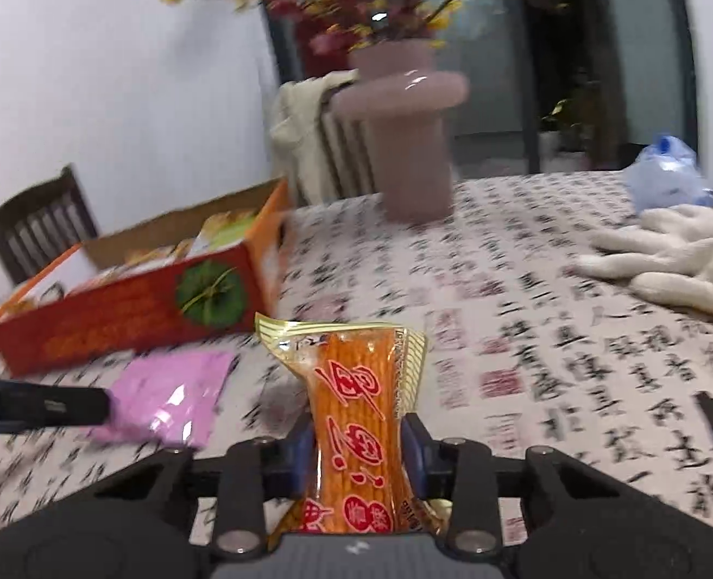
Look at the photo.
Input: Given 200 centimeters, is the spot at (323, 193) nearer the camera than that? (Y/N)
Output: Y
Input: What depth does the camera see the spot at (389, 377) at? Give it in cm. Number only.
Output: 14.4
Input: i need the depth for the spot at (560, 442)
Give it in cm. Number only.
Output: 15.7
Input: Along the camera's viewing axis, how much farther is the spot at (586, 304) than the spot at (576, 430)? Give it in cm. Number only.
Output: 8.2
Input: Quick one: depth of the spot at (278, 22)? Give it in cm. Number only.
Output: 153.6
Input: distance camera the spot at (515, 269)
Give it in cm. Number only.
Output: 30.5
